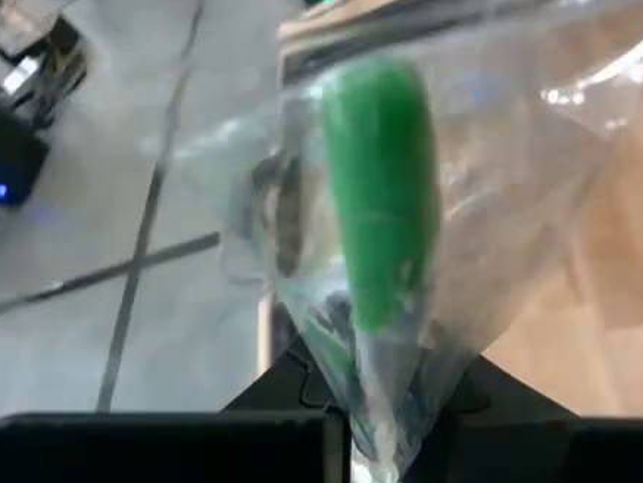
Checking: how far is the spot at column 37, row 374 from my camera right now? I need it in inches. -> 84.7 in
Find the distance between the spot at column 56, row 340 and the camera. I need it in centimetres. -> 221.5 cm
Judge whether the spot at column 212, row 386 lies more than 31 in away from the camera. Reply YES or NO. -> YES
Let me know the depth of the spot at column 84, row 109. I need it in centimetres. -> 339.4 cm
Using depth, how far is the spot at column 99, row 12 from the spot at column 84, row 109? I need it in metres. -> 1.459 m
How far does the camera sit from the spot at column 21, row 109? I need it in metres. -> 3.591 m
